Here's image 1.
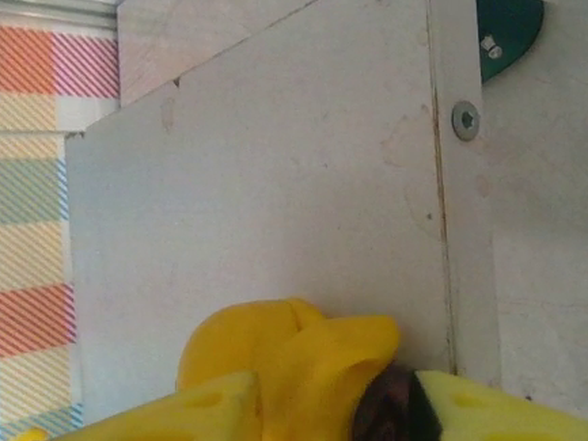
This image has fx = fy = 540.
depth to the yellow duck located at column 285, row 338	11 centimeters.
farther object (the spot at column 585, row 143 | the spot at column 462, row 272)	The spot at column 585, row 143.
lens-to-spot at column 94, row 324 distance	30 centimeters.
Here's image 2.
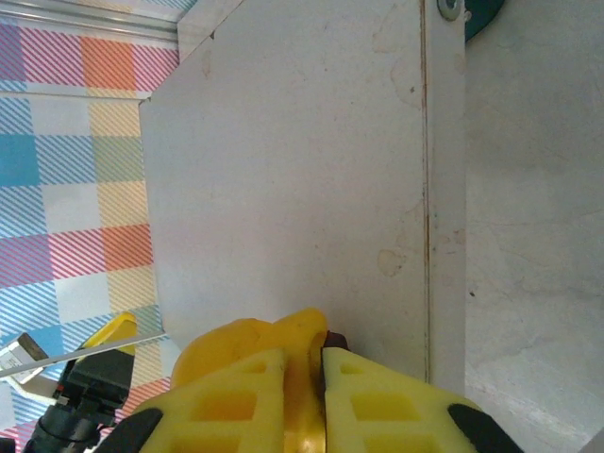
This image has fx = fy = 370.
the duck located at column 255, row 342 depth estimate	10 centimeters.
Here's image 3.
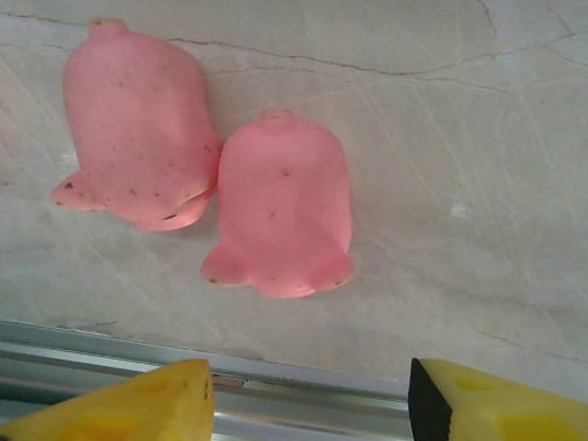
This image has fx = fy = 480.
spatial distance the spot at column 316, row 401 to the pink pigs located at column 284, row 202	8 centimeters.
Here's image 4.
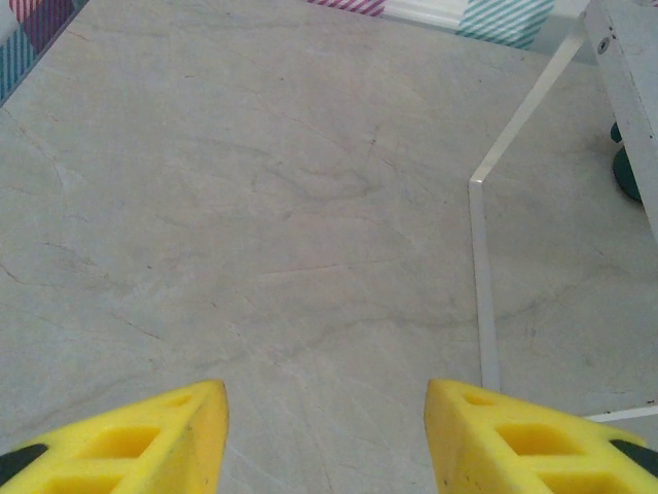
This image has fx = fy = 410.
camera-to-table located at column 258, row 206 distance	32 centimeters.
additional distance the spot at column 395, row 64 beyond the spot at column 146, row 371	17 centimeters.
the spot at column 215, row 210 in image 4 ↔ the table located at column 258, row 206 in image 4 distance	3 centimeters.
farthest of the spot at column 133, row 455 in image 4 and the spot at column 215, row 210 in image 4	The spot at column 215, row 210 in image 4.
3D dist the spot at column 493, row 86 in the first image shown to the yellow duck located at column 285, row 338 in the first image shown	21 centimeters.
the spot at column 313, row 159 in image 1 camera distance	13 centimeters.
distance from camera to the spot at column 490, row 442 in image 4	6 centimeters.
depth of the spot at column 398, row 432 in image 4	25 centimeters.
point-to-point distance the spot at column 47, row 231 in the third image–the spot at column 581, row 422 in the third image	13 centimeters.
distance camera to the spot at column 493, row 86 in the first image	27 centimeters.
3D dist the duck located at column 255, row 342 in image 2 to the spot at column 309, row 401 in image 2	2 centimeters.
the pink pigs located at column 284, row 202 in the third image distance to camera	10 centimeters.
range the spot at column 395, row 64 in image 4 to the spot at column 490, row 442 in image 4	42 centimeters.
